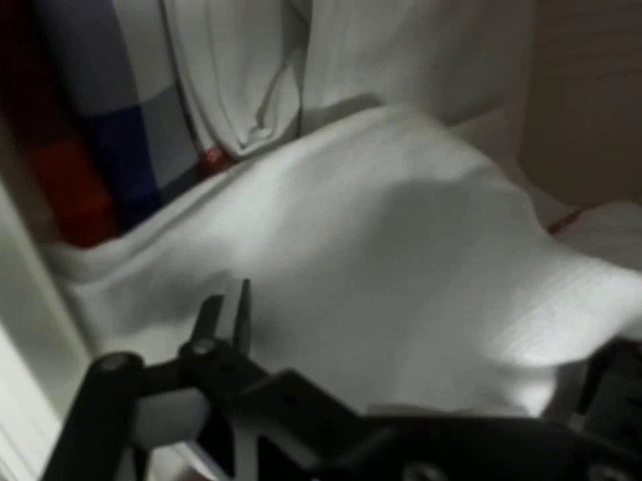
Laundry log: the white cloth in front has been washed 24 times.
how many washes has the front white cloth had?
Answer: It's been washed 24 times.
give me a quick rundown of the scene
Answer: Dark gripper parts run along the bottom, in front of a large rumpled white cloth. More white fabric sits behind it, with a checked cloth in blue, white and red at the upper left. The lighting is dim and there's a pale edge down the left side.
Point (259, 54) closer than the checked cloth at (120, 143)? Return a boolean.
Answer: false
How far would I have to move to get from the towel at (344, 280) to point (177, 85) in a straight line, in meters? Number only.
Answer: 0.095
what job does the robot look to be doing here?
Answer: It looks to be handling cloths, with the gripper right over a white one.
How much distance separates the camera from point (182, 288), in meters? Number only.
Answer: 0.168
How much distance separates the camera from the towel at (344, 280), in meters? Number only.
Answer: 0.165
